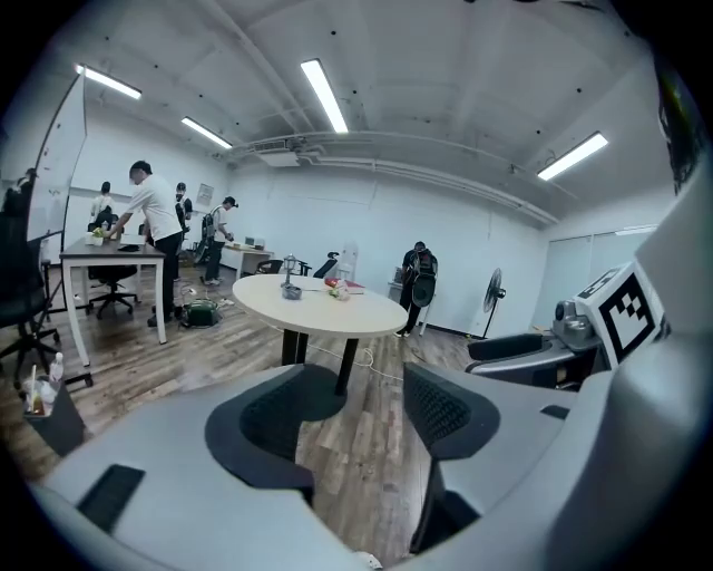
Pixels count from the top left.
### How far off is the spot at pixel (412,154) from whoever took this picture?
I'd estimate 283 centimetres.

### Nearer to camera: the spot at pixel (459,202), or the spot at pixel (309,289)?
The nearer one is the spot at pixel (309,289).

### Report the depth value at the spot at pixel (377,289).
It's roughly 346 centimetres from the lens.

### Where along the depth axis is the spot at pixel (413,166), counting from the camera?
Roughly 268 centimetres from the viewpoint.

### How far from the camera would you say the spot at pixel (212,369) is?
The camera is 99 centimetres from the spot at pixel (212,369).

### The spot at pixel (387,202) — depth?
About 332 centimetres.

